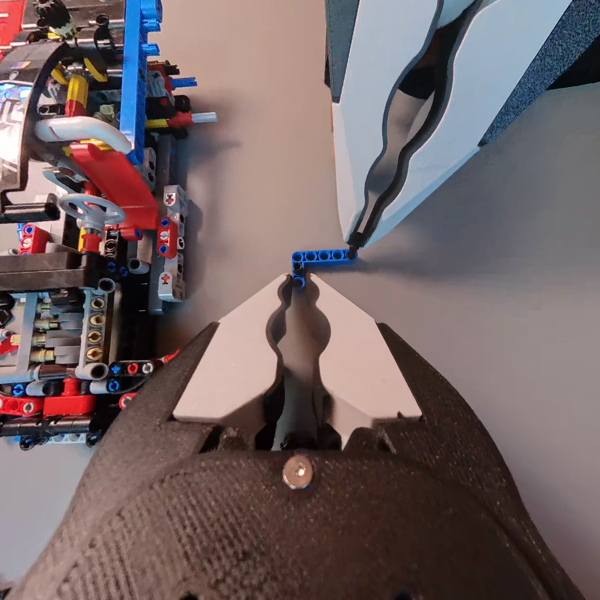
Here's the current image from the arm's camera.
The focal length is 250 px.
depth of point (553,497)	5 inches
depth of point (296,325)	6 inches
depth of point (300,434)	6 inches
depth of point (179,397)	3 inches
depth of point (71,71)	5 inches
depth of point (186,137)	7 inches
